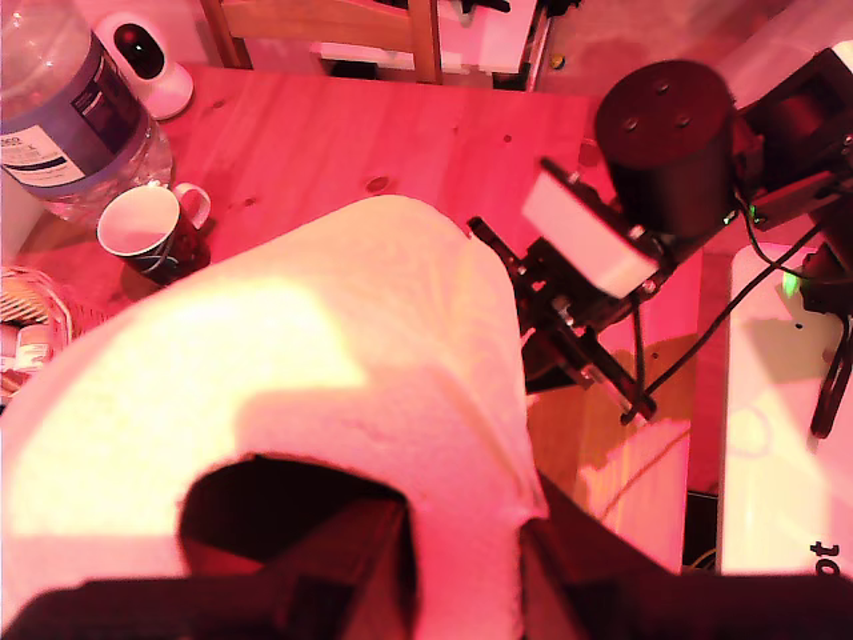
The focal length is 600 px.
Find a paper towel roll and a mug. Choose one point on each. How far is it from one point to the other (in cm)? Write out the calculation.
Paper towel roll: pixel (351, 346), depth: about 8.8 cm
Mug: pixel (147, 230), depth: about 60.4 cm
Difference in the image plane: about 29.3 cm
Depth difference = 60.4 - 8.8 = 51.6 cm
Straight-line distance = sqrt(difference in the image plane^2 + depth difference^2) = sqrt(29.3^2 + 51.6^2) = 59.3 cm
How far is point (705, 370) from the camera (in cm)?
53.4
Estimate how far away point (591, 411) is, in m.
0.53
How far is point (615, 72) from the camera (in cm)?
165.4
